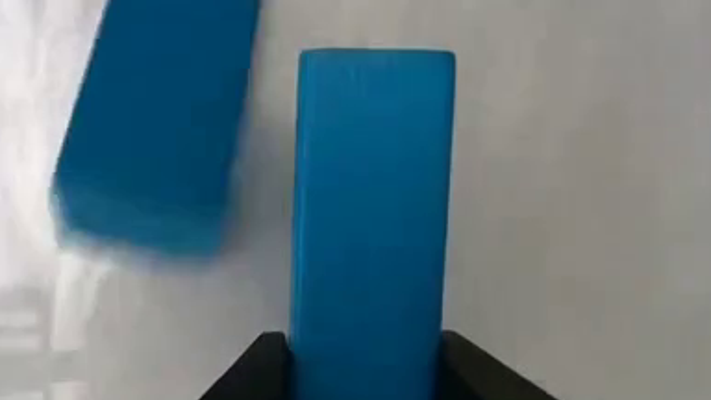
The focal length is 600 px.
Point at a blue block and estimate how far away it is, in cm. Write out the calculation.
Pixel: (376, 93)
Endpoints: (293, 279), (441, 284)
Span in pixels = sqrt((441 - 293)^2 + (284 - 279)^2) = 148 px
Actual span ≈ 2.2 cm
Depth = focal length * actual span / span in pixels = 600 * 2.2 / 148 = 8.9 cm
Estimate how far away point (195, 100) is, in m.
0.108
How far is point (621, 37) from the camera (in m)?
0.145
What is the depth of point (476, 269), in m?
0.141
